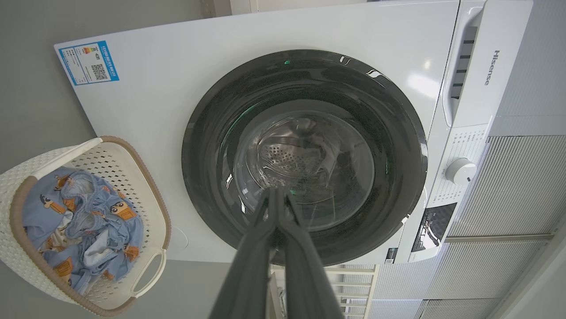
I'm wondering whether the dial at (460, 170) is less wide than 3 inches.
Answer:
yes
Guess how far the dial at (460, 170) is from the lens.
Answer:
The depth is 41.0 centimeters.
